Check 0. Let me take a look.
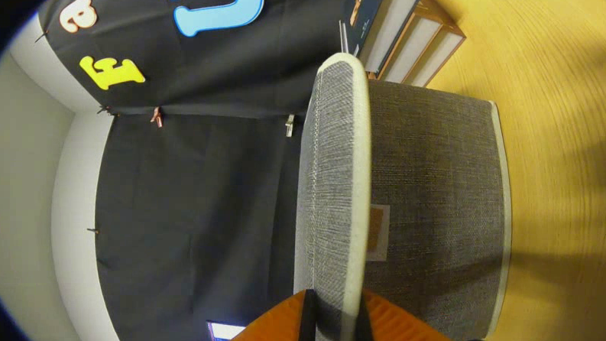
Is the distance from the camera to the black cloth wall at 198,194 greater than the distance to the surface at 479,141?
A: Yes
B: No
A
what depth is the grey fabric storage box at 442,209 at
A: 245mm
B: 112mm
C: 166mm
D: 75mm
C
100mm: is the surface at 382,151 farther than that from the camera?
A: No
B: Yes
B
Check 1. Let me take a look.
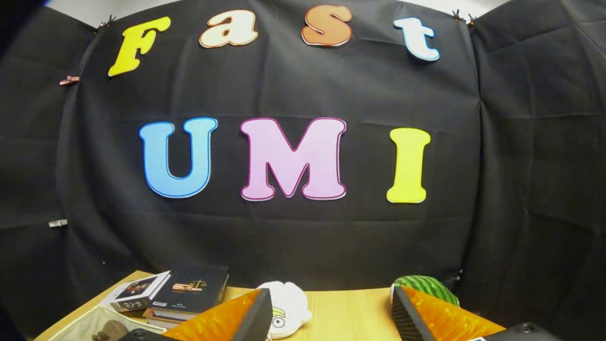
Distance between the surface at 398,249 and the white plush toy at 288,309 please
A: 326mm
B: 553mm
B
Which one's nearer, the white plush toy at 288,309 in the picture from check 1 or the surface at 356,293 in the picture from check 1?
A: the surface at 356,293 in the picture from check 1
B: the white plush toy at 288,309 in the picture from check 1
B
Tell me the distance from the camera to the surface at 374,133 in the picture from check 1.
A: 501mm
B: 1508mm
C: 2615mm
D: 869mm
D
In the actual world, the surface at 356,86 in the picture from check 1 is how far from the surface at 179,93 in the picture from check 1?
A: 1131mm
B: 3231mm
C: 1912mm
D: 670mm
D
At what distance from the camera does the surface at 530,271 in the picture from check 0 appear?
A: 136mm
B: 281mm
A
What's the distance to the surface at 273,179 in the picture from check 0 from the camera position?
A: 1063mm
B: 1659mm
A
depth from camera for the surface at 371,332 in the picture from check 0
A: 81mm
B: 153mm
A
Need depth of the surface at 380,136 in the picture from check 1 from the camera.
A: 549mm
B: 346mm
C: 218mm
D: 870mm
D
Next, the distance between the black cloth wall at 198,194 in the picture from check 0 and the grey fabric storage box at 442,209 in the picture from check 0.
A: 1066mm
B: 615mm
A
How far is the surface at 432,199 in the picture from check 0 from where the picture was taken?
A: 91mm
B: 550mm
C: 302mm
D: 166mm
D
